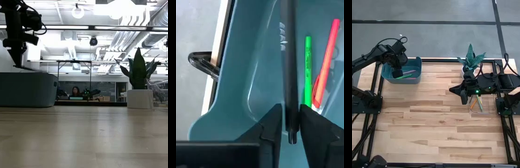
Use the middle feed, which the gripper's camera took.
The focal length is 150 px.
### In which direction and by how much should the end effector translate sideways to align with the red-orange pen at (327, 59) (cm)? Positive means right.
6

### how far up or down should you move the gripper, in its own frame, to line up on the black pen at (289, 70) (cm)? Positive means up.
3

### Does the teal bin at (245, 74) appear on the left or right relative to the tool tip?
left

